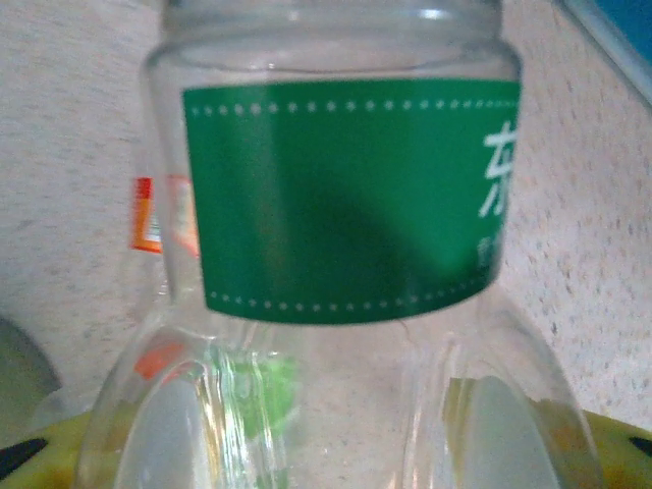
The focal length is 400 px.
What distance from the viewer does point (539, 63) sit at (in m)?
0.263

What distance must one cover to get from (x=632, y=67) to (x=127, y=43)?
0.353 m

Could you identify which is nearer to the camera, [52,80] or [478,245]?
[478,245]

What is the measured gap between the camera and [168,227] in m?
0.232

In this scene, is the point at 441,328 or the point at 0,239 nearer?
the point at 441,328

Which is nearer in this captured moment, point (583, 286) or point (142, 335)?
point (583, 286)

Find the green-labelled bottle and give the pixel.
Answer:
[337, 203]

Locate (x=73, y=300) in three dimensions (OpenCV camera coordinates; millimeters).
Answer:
(-180, 37, 281)

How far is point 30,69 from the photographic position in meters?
0.304

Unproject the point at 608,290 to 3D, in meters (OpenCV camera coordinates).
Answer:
(0.173, 0.026, 0.243)

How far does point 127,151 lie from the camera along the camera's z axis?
0.288m

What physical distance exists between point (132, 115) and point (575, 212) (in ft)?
1.021

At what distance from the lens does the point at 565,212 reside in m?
0.251

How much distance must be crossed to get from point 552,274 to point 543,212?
40mm

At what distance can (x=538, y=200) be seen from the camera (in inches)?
9.98

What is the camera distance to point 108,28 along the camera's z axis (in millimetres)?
301

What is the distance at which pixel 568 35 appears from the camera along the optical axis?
263 mm

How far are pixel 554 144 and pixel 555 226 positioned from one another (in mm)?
54
